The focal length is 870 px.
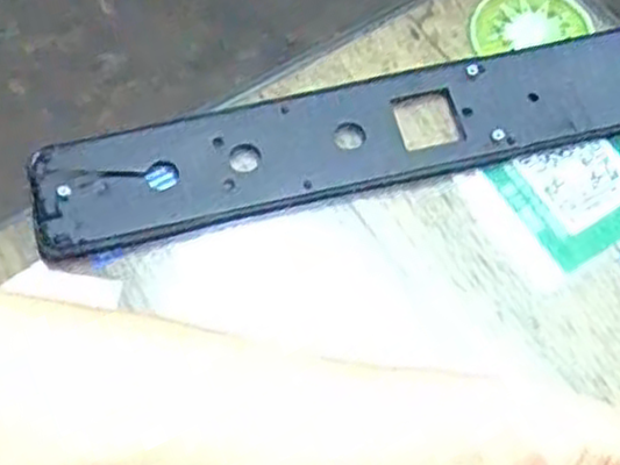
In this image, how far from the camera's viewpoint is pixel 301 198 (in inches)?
21.17

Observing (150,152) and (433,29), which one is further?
(433,29)

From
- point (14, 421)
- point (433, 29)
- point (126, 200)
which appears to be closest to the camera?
point (14, 421)

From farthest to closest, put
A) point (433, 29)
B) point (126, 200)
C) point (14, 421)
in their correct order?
point (433, 29) → point (126, 200) → point (14, 421)

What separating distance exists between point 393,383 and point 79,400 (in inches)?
3.63

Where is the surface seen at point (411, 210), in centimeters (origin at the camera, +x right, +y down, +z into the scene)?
(6.3, -1.3, 54.4)

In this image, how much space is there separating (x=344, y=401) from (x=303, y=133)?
0.325 meters

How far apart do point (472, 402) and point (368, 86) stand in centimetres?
35.2

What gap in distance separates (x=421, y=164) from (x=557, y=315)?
0.127 metres

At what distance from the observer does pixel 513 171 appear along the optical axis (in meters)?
0.562

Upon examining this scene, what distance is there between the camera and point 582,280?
535mm

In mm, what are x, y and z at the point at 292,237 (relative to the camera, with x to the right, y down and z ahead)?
(-11, 3, 528)

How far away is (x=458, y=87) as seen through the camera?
58.2cm

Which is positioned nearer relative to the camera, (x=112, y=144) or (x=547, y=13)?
(x=112, y=144)

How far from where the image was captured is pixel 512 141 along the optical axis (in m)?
0.569

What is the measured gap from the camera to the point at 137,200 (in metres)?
0.530

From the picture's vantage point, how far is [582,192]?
0.564m

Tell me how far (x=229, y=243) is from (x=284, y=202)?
4.2 centimetres

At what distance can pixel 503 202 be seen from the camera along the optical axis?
0.553 metres

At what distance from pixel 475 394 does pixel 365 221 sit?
280mm

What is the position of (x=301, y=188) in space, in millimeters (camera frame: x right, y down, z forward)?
(-5, -27, 539)

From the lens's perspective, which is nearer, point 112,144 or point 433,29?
point 112,144

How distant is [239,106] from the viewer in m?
0.567
